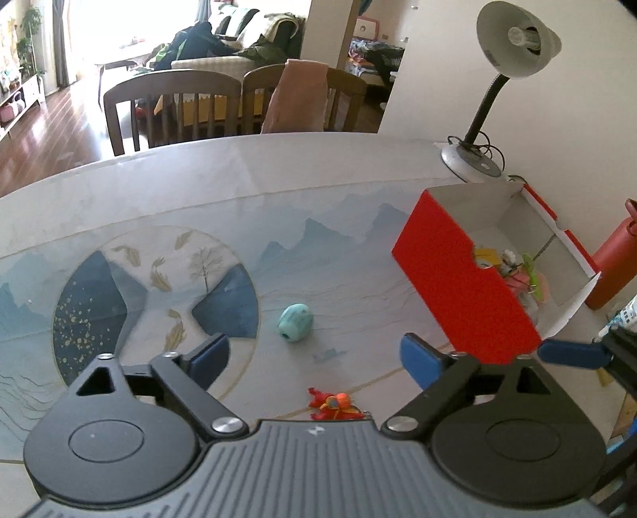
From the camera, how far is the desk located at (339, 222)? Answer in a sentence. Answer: I'd estimate 15.7 in.
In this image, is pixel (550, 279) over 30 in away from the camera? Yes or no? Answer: no
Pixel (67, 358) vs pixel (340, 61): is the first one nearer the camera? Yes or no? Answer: yes
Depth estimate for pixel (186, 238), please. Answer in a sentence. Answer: I'd say 13.2 in.
